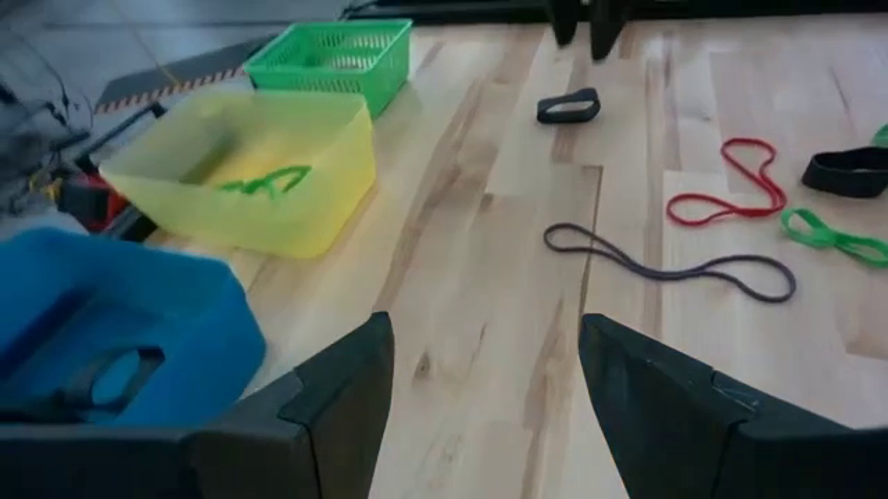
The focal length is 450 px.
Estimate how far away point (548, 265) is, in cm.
29.6
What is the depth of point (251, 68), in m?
0.45
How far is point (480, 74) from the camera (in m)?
0.49
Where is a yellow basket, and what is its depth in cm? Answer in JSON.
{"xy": [232, 136], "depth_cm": 43.0}
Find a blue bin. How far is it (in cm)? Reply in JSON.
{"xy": [103, 295], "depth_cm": 32.8}
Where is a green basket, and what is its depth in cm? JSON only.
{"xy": [347, 56], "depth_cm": 51.8}
